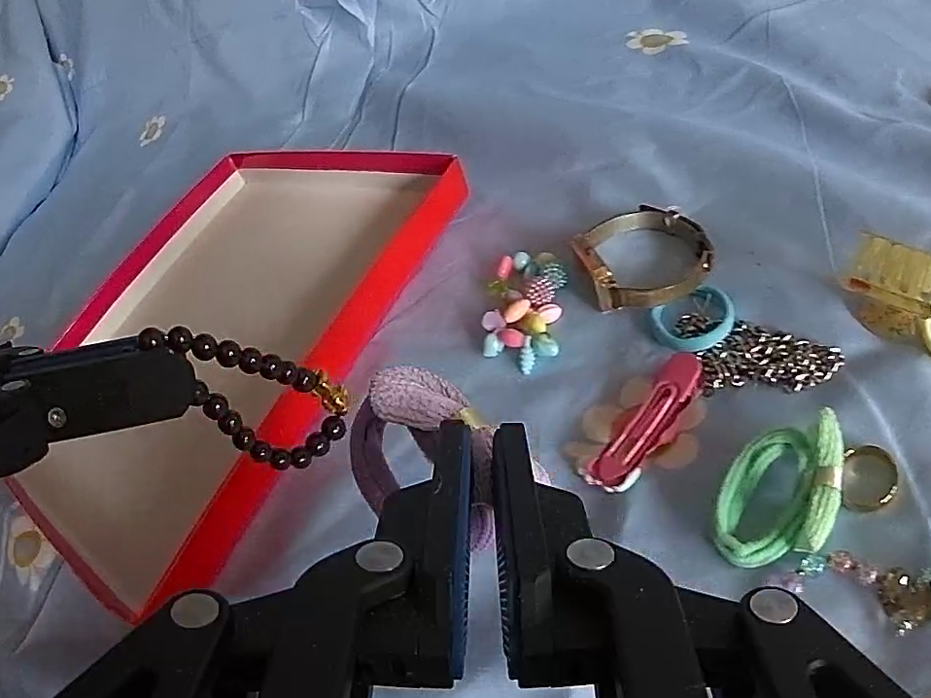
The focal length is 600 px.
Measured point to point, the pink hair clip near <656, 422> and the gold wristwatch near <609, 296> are 2.6 inches apart.
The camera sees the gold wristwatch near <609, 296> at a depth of 9.7 inches.
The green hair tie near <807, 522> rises 0.6 inches from the bed.
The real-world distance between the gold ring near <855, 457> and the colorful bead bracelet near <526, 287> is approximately 6.2 inches.
